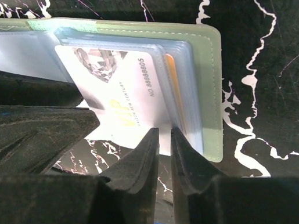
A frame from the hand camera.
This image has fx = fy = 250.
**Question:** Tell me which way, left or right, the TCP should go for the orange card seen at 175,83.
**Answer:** right

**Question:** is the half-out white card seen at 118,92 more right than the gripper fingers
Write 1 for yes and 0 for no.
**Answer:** 0

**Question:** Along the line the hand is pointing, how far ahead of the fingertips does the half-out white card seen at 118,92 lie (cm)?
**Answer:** 0.8

